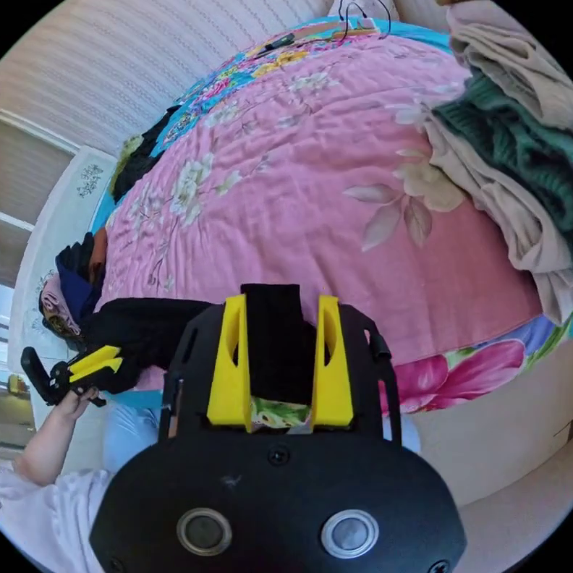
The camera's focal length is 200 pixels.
<question>Given 10 cm, is the point at (380, 134) nearer the camera than that? Answer yes or no.</question>
<answer>No.</answer>
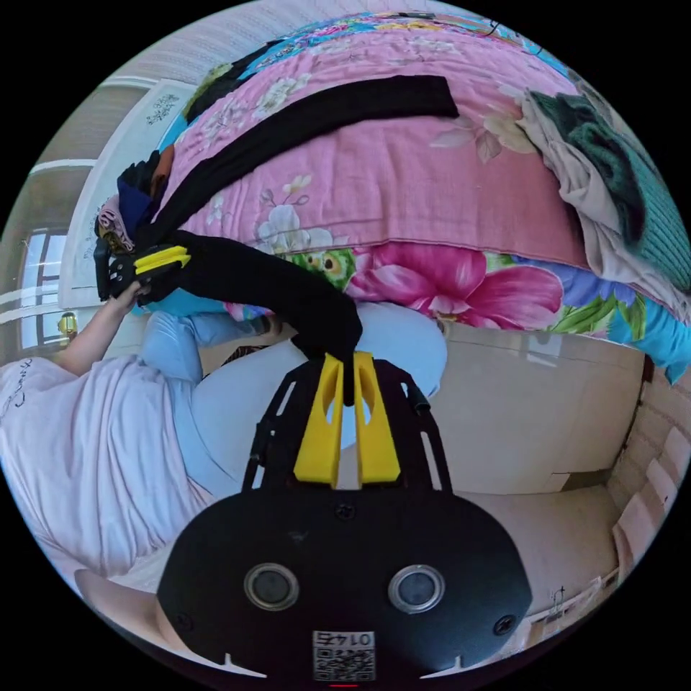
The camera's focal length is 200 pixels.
<question>Given 100 cm, is the point at (499, 414) nearer the camera than that? Answer yes or no.</question>
<answer>Yes.</answer>
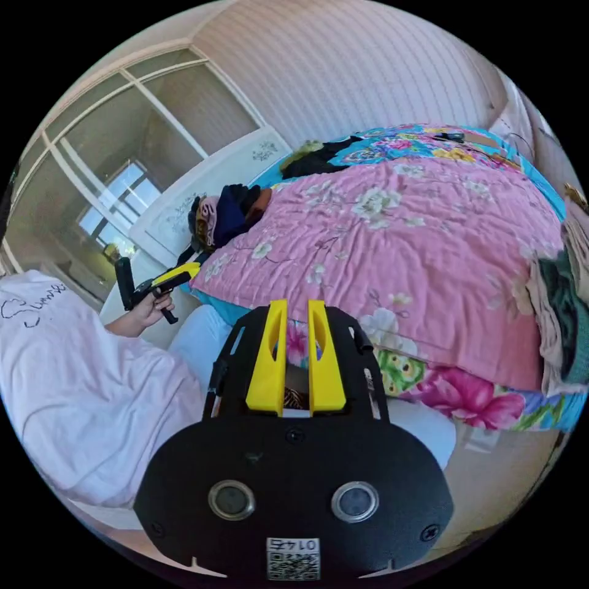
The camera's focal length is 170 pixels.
<question>Given 20 cm, is the point at (338, 235) nearer the camera than that? Answer yes or no.</question>
<answer>No.</answer>
